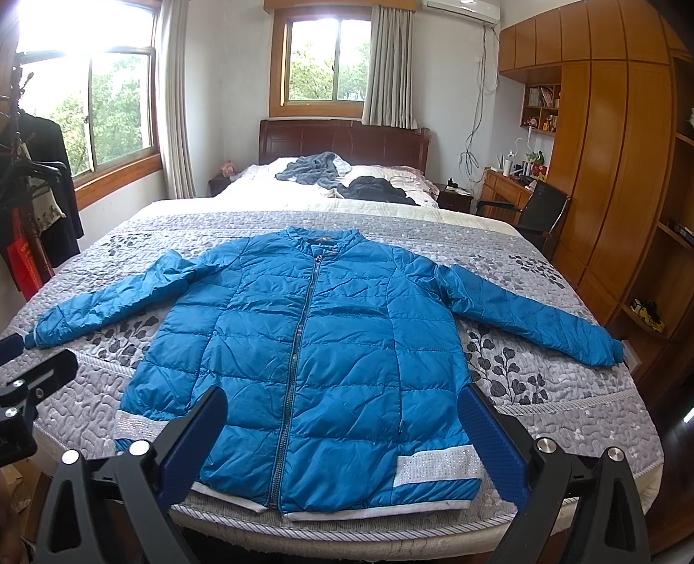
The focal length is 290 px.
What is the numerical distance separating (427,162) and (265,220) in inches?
106.21

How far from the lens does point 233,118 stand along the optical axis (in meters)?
2.72

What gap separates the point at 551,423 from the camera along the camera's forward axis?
0.967 feet

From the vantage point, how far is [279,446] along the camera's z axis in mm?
248

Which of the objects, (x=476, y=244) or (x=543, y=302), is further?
(x=476, y=244)

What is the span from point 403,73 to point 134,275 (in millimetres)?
2999

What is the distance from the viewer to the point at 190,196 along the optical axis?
219.1 centimetres

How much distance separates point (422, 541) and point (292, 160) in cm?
297.0

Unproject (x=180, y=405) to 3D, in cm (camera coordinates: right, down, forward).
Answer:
(-19.5, 14.0, 26.8)

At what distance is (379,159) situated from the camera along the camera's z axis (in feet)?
9.46

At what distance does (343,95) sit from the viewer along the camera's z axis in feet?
8.79

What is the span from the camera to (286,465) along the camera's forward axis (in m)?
0.23

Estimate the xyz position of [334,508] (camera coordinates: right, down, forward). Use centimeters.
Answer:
(-1.1, 20.5, 20.0)

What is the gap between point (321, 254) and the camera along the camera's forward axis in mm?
590

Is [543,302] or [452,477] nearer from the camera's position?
[452,477]

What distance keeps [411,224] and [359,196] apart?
0.32 metres

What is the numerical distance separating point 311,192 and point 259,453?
2.10m

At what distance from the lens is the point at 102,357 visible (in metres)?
0.33

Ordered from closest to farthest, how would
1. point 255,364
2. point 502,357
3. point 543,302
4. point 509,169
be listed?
point 255,364
point 502,357
point 543,302
point 509,169

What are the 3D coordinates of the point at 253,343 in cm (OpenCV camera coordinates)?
(-12.2, 7.9, 35.2)

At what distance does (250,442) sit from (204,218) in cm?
74.5

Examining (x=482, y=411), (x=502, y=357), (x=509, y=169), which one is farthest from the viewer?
(x=509, y=169)

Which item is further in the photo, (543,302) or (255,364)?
(543,302)
